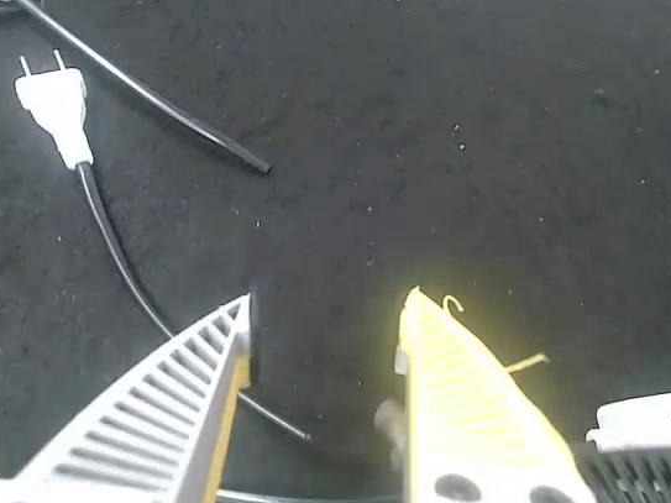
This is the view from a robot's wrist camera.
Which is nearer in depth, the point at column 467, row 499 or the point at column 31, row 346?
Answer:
The point at column 467, row 499.
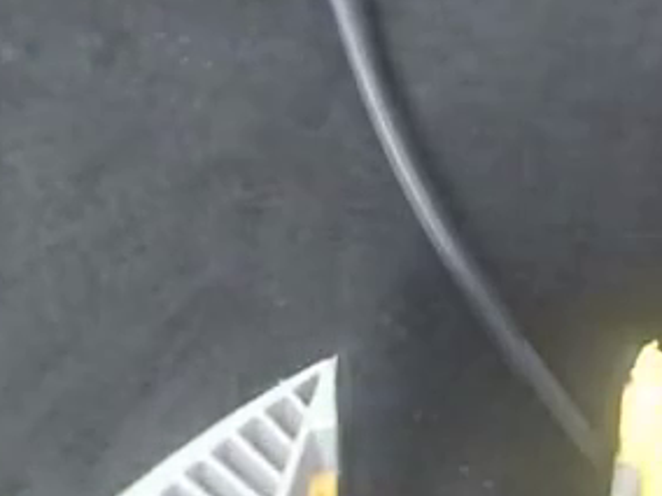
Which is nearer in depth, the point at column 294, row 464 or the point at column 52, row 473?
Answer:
The point at column 294, row 464.
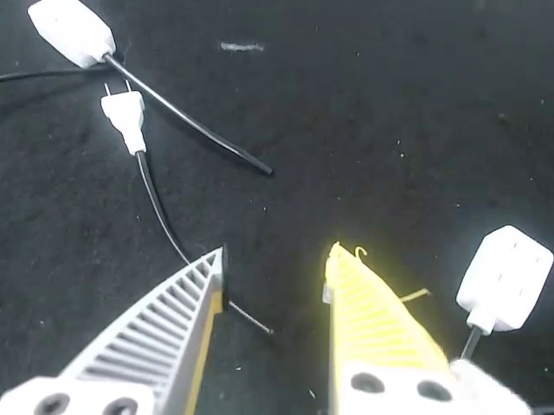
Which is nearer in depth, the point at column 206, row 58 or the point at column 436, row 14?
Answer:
The point at column 206, row 58.
